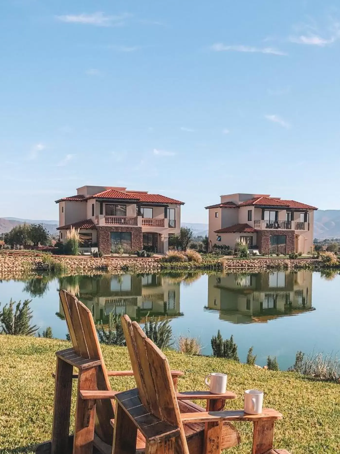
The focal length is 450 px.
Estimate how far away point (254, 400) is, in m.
2.96
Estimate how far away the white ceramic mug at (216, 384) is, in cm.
337.9
